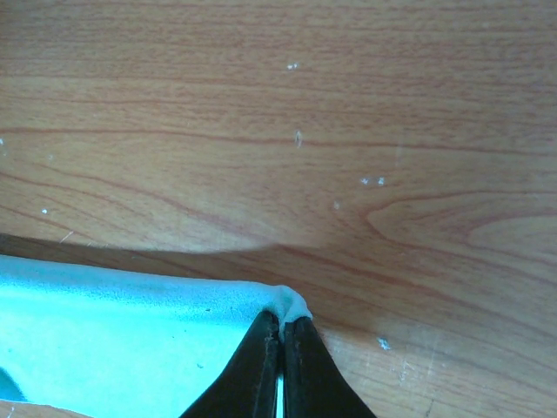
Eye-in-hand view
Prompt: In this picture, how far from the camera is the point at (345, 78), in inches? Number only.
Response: 3.5

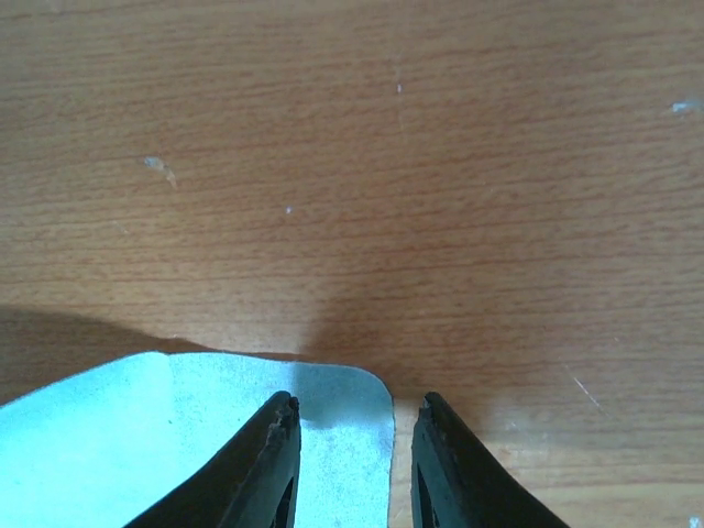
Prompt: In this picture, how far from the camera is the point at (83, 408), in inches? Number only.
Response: 4.4

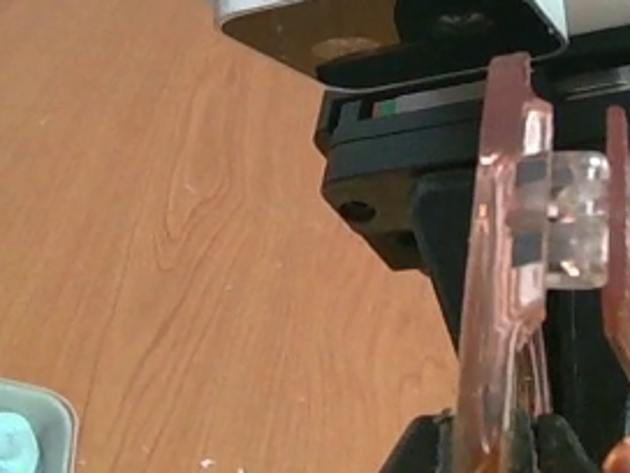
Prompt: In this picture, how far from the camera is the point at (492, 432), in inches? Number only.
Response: 3.2

